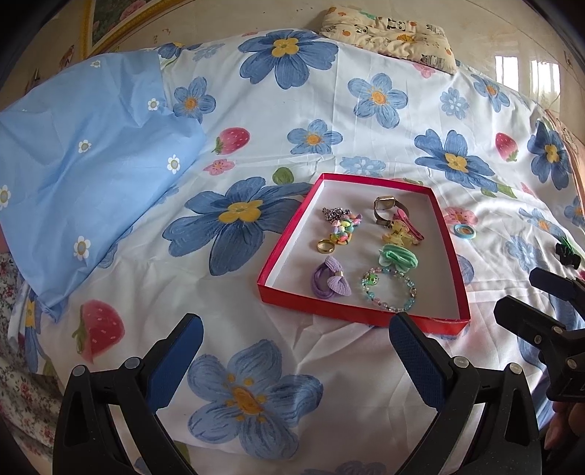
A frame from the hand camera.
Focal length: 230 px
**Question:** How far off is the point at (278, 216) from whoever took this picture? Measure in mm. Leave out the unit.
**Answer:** 347

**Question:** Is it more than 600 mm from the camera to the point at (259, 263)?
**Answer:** nope

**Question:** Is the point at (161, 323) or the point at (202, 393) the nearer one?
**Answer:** point at (202, 393)

